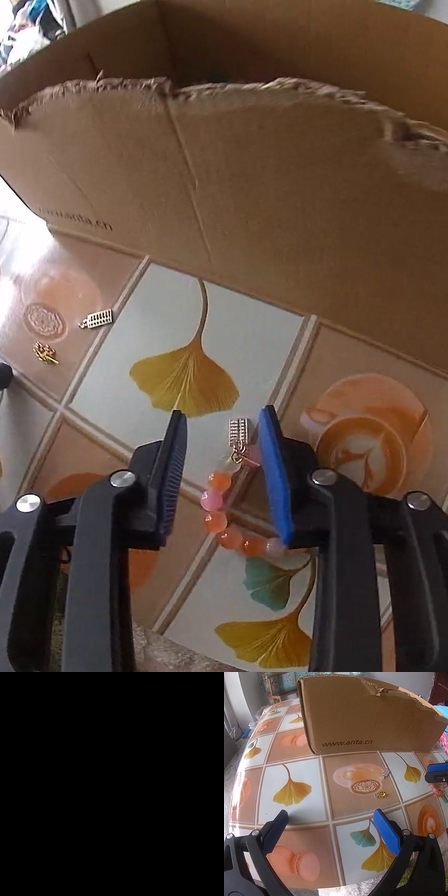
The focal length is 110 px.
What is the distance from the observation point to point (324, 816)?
114mm

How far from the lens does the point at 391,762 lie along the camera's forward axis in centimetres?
15.7

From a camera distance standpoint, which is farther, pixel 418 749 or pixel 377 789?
pixel 418 749

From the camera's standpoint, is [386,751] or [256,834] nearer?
[256,834]

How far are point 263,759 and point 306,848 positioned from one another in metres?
0.158

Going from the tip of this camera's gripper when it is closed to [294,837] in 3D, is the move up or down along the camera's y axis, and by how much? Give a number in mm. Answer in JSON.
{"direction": "down", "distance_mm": 28}

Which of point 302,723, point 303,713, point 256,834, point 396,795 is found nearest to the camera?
point 256,834

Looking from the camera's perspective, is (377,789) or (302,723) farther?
(302,723)

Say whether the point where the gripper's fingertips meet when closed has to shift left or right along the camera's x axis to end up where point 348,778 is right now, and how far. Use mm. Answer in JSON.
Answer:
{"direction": "right", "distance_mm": 23}

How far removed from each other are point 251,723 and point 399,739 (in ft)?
4.903

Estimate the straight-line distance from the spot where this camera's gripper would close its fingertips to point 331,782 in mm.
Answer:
34

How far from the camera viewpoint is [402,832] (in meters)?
0.066

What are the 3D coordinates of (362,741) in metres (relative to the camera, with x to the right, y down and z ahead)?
(0.039, -0.061, 0.144)

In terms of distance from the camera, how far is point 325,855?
0.301ft

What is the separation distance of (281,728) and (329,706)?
168 mm

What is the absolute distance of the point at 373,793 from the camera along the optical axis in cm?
13.0

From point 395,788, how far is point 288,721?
27.1 cm

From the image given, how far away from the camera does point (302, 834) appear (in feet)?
0.332

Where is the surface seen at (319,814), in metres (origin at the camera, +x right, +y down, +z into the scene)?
(-0.018, 0.035, 0.114)

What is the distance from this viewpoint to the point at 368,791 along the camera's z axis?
13.1 centimetres

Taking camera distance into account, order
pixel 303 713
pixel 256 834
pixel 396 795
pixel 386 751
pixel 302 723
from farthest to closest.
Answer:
pixel 302 723 > pixel 386 751 > pixel 396 795 > pixel 303 713 > pixel 256 834

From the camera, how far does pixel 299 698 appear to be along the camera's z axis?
0.246 ft

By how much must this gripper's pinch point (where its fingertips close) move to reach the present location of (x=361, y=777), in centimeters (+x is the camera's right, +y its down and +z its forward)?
(4.1, -4.1, 0.9)

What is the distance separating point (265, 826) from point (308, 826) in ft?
0.157

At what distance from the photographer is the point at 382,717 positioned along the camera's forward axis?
0.348 ft

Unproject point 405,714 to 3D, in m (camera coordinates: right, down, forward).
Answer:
(0.099, -0.095, 0.099)

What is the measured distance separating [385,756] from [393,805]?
0.086 metres
